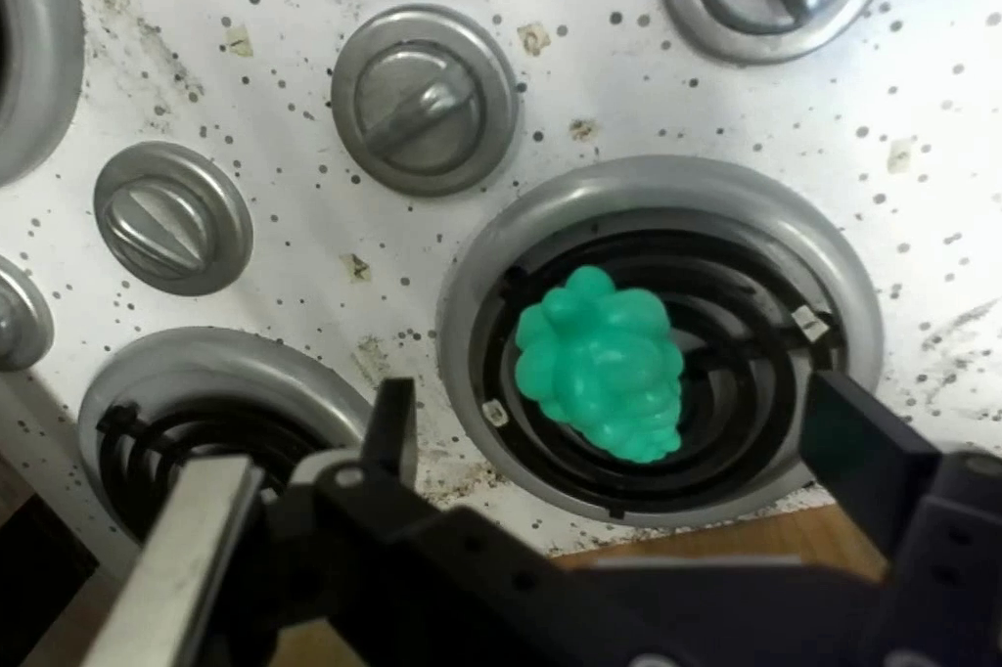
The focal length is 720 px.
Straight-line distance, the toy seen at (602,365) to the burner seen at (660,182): 6.0cm.
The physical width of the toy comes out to 4.1cm.
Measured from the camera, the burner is 19.7cm away.
